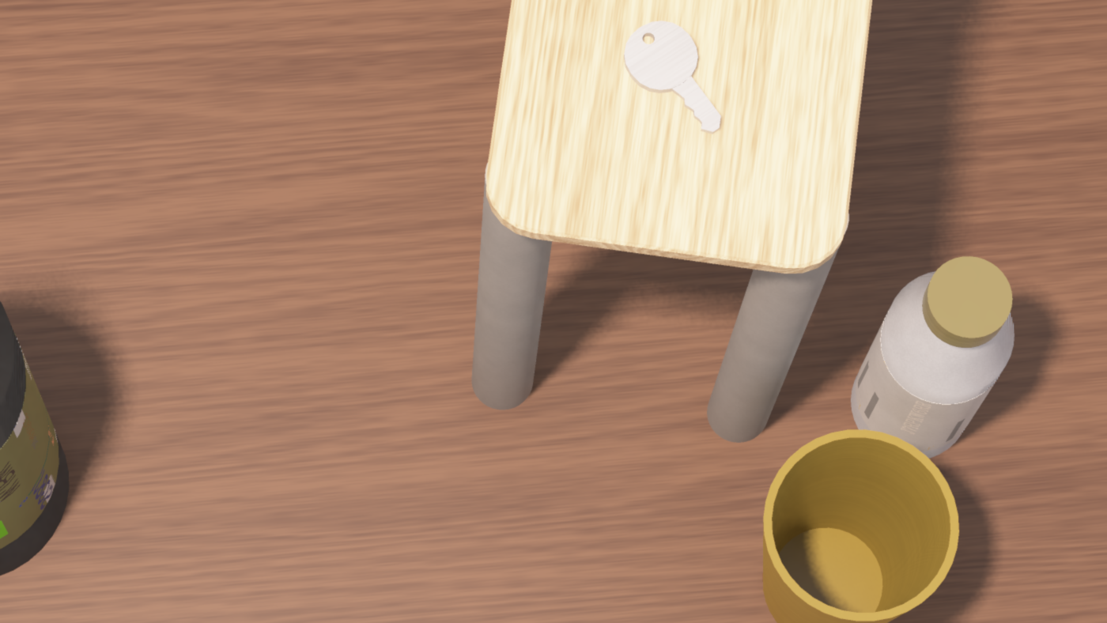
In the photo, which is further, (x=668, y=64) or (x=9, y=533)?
(x=9, y=533)

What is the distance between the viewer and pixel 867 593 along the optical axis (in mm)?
1277

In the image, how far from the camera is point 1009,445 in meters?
1.300

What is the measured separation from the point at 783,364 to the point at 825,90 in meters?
0.151

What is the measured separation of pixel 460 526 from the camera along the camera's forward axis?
1282 mm

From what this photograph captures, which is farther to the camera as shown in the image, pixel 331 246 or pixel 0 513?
pixel 331 246

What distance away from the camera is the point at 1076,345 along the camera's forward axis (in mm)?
1313

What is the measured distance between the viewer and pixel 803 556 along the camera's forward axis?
1280 mm

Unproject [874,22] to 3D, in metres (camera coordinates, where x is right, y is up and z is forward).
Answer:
(0.131, 0.118, 1.348)

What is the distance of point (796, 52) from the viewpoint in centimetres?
107.5

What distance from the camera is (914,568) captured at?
1.228 meters

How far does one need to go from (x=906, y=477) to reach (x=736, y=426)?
0.090 meters

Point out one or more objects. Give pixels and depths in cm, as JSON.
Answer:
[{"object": "cup", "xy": [855, 530], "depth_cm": 127.8}]

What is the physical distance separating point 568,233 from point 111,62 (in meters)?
0.339

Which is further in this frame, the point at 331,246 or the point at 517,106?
the point at 331,246

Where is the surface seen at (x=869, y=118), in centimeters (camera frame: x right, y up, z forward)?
(12.8, 7.8, 133.6)

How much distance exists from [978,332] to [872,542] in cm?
14.3

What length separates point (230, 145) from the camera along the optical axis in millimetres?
1322
